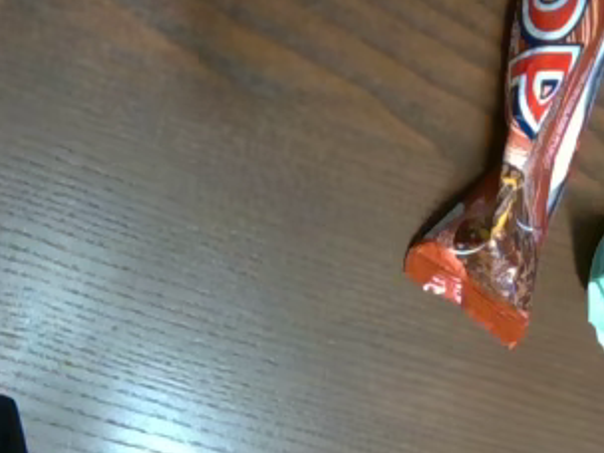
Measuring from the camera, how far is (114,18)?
0.223m

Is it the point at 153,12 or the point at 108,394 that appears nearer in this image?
the point at 153,12

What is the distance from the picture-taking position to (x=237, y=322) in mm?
255

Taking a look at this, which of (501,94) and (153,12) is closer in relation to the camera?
(153,12)

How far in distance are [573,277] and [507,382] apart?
5.3 cm

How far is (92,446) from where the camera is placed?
259 millimetres

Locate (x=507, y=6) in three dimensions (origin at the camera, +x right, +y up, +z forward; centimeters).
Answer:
(7.8, 8.4, 23.9)

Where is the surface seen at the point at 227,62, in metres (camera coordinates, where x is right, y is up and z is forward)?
(-0.026, 0.059, 0.231)

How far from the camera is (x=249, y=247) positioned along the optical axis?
9.77 inches

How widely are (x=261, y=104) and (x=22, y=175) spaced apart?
0.088 m

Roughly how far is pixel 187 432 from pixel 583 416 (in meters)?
0.174

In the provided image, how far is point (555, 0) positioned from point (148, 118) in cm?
14.7

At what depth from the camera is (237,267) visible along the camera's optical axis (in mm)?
250

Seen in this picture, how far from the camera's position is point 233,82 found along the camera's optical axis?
0.764 feet

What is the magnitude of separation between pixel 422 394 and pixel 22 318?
6.33 inches

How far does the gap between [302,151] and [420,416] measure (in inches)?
4.89

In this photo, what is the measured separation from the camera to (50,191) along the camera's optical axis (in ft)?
0.767

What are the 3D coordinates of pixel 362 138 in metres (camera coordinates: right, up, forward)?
(0.023, 0.034, 0.244)

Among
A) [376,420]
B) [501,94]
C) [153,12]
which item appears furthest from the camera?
[376,420]

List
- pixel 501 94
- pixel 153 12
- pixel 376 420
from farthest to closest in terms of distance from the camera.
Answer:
pixel 376 420, pixel 501 94, pixel 153 12

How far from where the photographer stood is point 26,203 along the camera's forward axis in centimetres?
23.4

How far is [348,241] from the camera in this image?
9.95 inches
